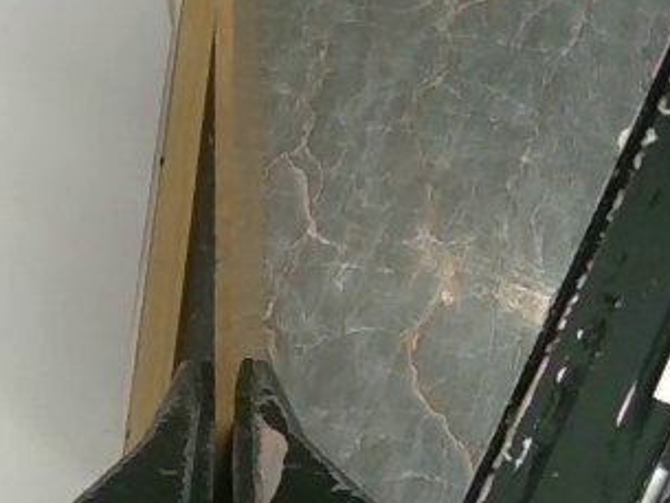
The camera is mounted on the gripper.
depth to the point at (363,102): 17.5 in.
the point at (501,157) z-depth: 17.4 in.
Euclidean the point at (3,264)–the point at (363,102): 7.1 in.
straight-line distance the point at (306,42) to the point at (356,238): 3.8 in.
distance the point at (501,157) to the point at (271,77): 4.4 in.
